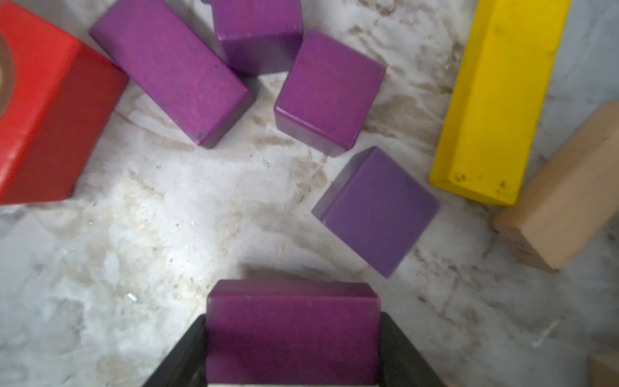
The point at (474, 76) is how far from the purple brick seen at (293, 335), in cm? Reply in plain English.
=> That's roughly 11.5 cm.
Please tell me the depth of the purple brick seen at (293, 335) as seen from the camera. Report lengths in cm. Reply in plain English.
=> 8.6 cm from the camera.
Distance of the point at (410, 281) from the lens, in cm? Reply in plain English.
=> 11.7 cm, roughly.
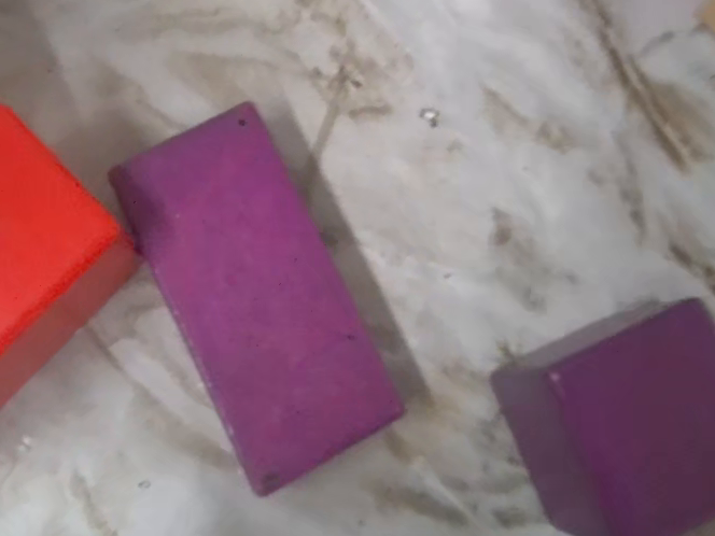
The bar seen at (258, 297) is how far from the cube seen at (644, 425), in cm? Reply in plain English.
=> That's roughly 6.4 cm.
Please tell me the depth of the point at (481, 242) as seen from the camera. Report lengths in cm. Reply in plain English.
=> 14.6 cm from the camera.
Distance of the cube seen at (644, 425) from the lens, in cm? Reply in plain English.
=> 11.5 cm, roughly.
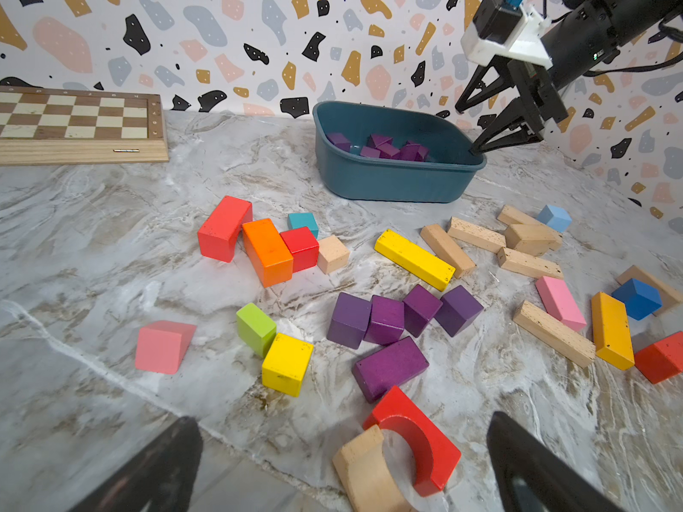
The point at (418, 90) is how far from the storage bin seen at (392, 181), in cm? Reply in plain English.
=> That's roughly 37.0 cm.
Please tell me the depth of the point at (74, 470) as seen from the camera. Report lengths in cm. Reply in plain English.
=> 16.3 cm from the camera.
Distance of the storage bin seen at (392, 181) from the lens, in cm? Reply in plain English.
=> 38.1 cm, roughly.
